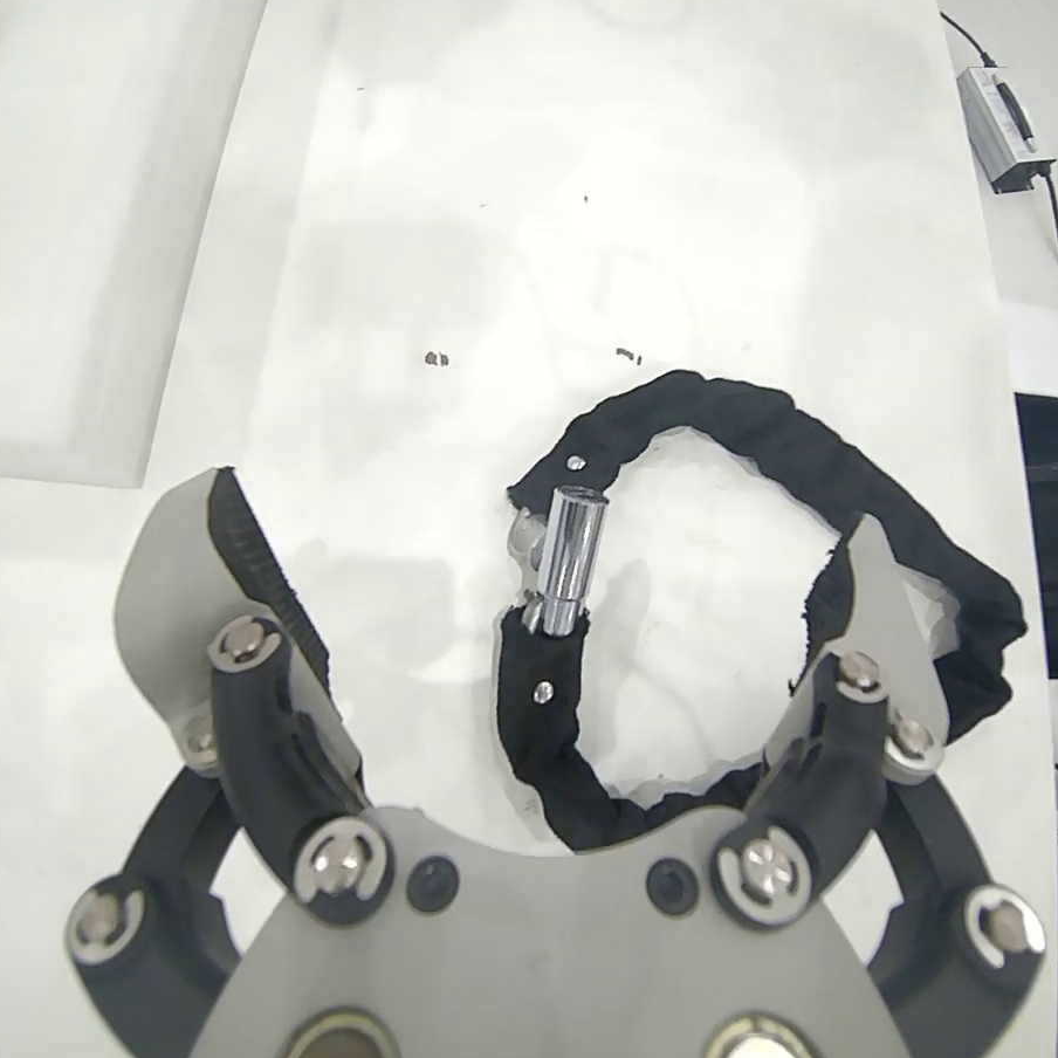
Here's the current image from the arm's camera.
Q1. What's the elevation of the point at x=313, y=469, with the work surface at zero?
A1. 0.0 inches

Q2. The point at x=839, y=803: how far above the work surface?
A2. 5.8 inches

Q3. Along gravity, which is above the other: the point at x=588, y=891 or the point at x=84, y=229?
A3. the point at x=588, y=891

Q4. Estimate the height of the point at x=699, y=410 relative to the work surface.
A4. 0.7 inches

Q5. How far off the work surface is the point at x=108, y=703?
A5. 0.0 inches

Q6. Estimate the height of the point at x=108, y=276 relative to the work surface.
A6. 1.5 inches

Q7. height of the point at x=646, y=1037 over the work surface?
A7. 6.3 inches

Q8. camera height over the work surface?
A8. 8.5 inches

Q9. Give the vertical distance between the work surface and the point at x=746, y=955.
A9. 6.2 inches

